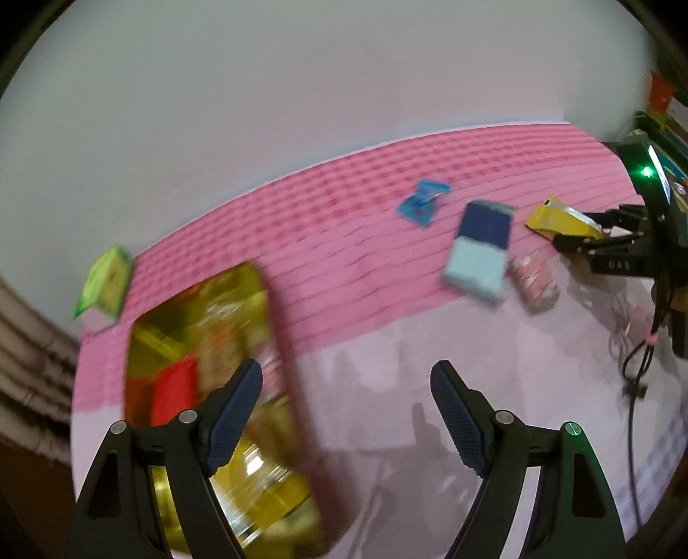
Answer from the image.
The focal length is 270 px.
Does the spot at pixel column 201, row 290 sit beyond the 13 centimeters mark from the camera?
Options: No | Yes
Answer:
Yes
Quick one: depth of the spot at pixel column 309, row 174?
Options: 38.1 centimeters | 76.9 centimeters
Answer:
38.1 centimeters
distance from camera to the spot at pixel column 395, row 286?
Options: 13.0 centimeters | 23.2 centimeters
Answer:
23.2 centimeters
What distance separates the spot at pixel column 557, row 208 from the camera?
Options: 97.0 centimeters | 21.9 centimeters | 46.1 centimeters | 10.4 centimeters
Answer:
21.9 centimeters
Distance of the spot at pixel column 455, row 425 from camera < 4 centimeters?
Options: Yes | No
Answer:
No
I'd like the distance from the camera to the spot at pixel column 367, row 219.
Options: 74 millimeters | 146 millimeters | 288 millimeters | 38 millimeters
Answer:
288 millimeters
